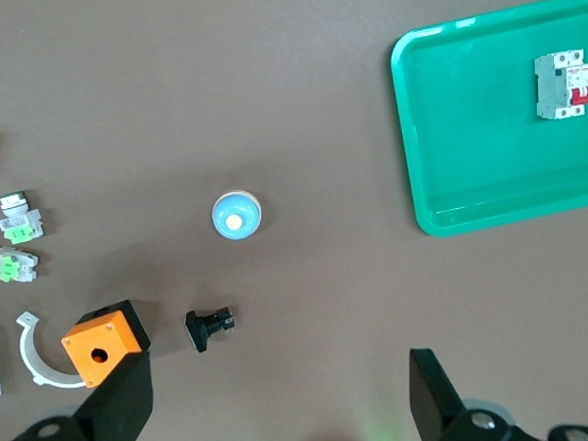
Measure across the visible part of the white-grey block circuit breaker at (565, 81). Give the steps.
Real span ≈ 7.6 cm
Endpoints: (563, 52), (569, 116)
Apparent span = √((569 - 563)² + (116 - 52)²) = 64 px
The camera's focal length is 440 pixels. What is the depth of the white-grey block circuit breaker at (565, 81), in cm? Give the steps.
Distance from the camera = focal length × real span / apparent span = 440 × 7.6 / 64 = 52.2 cm
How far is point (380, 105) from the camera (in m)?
0.562
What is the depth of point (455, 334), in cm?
64.7
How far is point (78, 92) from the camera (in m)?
0.544
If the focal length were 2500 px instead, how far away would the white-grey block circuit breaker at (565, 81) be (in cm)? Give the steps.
Distance from the camera = focal length × real span / apparent span = 2500 × 7.6 / 64 = 296.9 cm
